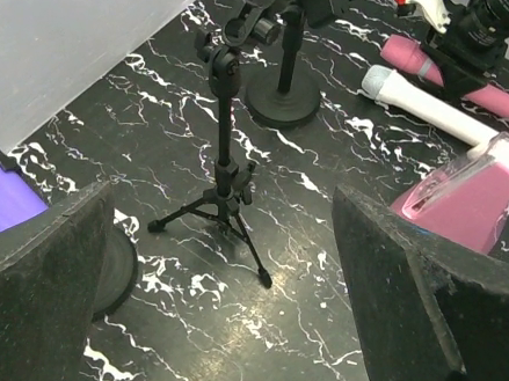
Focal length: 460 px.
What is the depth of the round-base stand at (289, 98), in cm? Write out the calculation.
Physical size: about 10.7 cm
Endpoints: (246, 98), (320, 98)
Size in pixels = 320 - 246 = 74 px
Depth = focal length * physical size / size in pixels = 460 * 10.7 / 74 = 66.5 cm
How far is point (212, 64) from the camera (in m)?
0.31
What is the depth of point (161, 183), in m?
0.60
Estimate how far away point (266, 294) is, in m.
0.53
